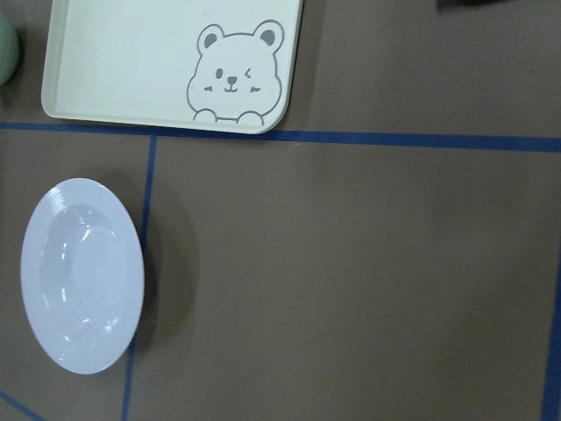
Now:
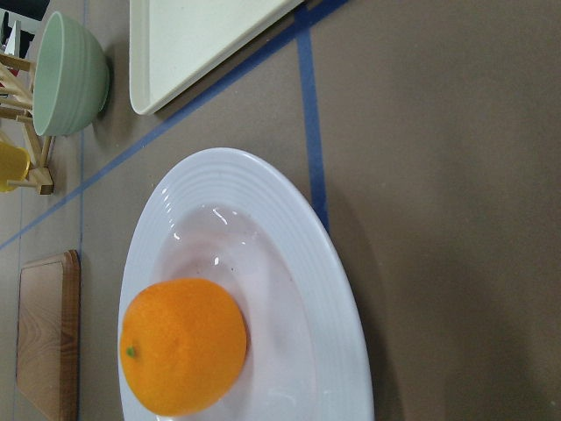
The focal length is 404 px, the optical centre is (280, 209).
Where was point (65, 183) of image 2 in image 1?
out of view
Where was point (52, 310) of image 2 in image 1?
out of view
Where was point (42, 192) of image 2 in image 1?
out of view
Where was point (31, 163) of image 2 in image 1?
out of view
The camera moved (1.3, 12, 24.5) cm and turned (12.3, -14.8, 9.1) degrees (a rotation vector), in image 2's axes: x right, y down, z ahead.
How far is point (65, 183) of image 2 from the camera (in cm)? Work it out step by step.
Match in image 1: out of view, so can't triangulate
Depth ≈ 57.6 cm
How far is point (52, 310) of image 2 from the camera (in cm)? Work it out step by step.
Match in image 1: out of view, so can't triangulate
Depth ≈ 53.1 cm
